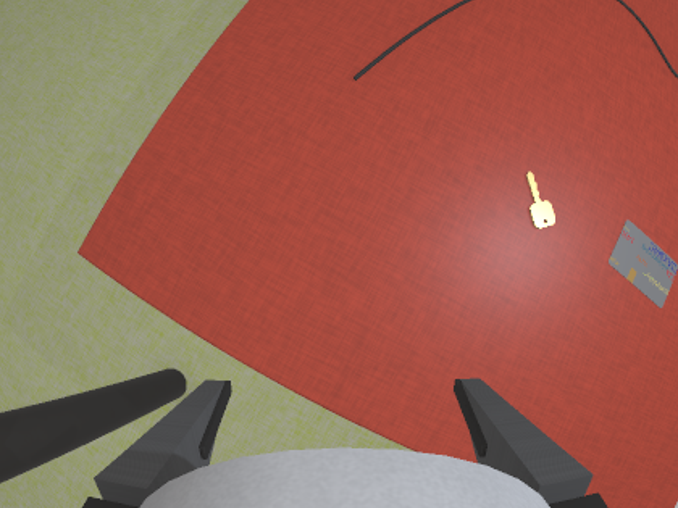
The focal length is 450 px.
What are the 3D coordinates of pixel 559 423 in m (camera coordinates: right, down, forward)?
(0.198, 0.158, 0.354)

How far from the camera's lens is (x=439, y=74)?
398 millimetres

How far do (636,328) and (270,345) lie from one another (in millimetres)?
347

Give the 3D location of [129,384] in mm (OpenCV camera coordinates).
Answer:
(-448, 288, 864)

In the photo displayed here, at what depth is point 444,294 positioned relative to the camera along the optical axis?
368 millimetres

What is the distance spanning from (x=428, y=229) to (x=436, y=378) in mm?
126

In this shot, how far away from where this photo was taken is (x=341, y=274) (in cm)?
36.8

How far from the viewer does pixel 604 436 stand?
13.86 inches

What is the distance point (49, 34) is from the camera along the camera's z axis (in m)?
1.329

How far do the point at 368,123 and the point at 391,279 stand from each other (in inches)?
5.56

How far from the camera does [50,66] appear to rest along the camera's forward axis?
130.8 centimetres

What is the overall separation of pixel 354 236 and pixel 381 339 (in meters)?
0.089

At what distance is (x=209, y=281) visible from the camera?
1.195 ft

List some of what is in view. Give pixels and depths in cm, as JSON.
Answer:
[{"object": "key", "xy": [539, 207], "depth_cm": 37.8}, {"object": "card", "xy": [643, 263], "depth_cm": 37.6}]

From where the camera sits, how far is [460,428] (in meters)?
0.352
